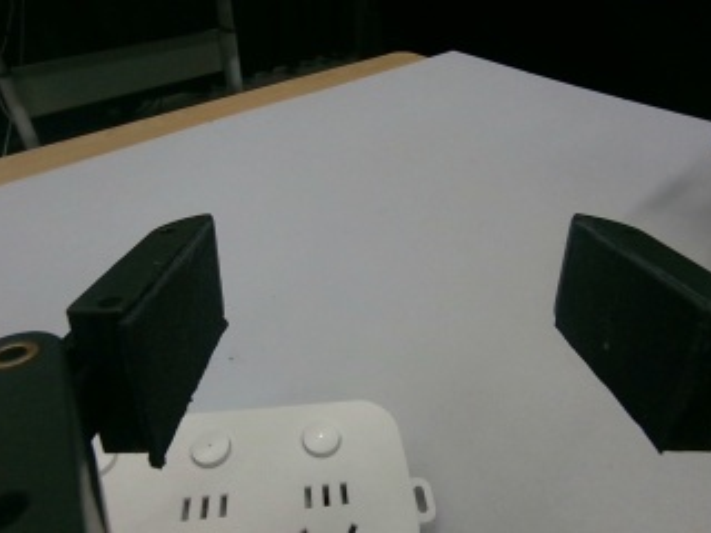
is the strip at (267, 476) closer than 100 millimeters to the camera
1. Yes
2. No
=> 2
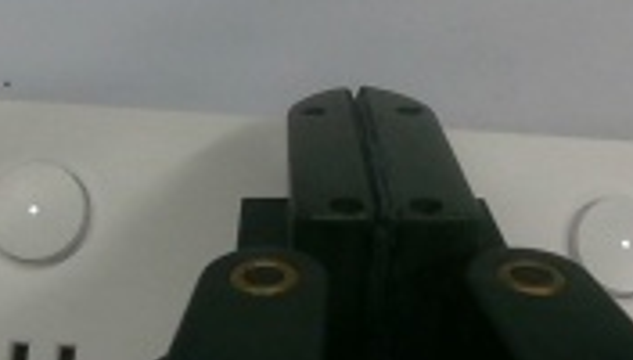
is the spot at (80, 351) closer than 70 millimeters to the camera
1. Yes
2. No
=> 2
